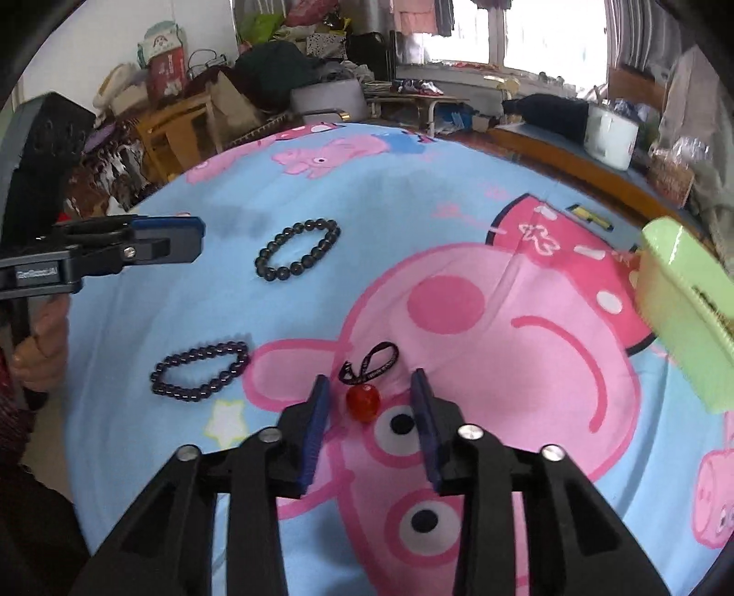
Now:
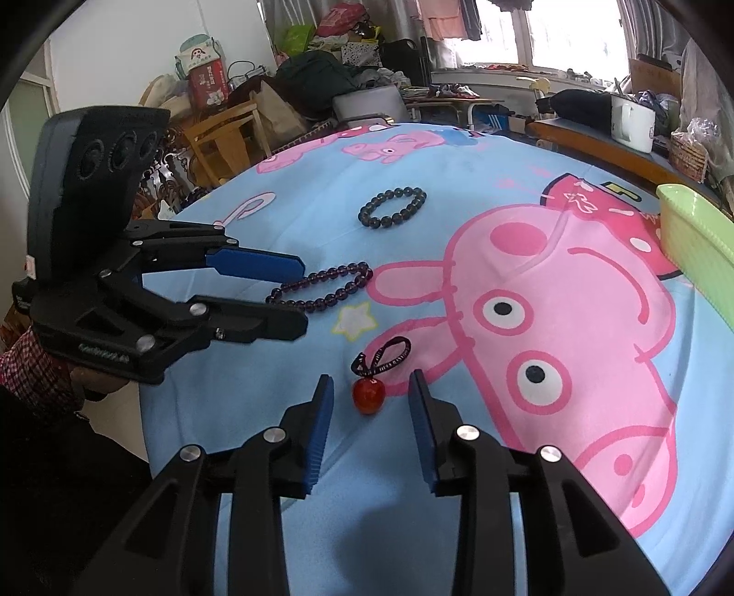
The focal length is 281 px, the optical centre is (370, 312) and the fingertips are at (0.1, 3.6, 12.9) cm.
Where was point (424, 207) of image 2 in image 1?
[334, 250]
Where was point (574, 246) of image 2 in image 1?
[520, 315]
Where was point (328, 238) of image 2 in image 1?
[217, 292]
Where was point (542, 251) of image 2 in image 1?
[475, 325]
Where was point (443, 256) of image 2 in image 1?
[340, 332]
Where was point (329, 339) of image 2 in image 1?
[202, 439]
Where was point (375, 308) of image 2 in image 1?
[248, 411]
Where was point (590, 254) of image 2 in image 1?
[540, 326]
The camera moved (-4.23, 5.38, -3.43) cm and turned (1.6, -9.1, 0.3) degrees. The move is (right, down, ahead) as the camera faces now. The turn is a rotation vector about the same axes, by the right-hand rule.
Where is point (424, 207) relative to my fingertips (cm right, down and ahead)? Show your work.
Match in image 1: (334, 250)
Lens distortion: too large to triangulate
Estimated depth ≈ 23.5 cm
Right of the camera ≈ 4.9 cm
Down from the camera ≈ -9.4 cm
From the fingertips = (right, down, depth) - fingertips = (4.9, -9.4, 23.5) - (0.1, 3.6, 12.9) = (4.8, -13.0, 10.6) cm
Between the fingers? no
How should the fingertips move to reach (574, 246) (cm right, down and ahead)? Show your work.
Match in image 1: (520, 315)
Lens distortion: too large to triangulate
Estimated depth ≈ 16.4 cm
Right of the camera ≈ 15.1 cm
Down from the camera ≈ -4.9 cm
From the fingertips = (right, down, depth) - fingertips = (15.1, -4.9, 16.4) - (0.1, 3.6, 12.9) = (15.0, -8.5, 3.5) cm
Between the fingers? no
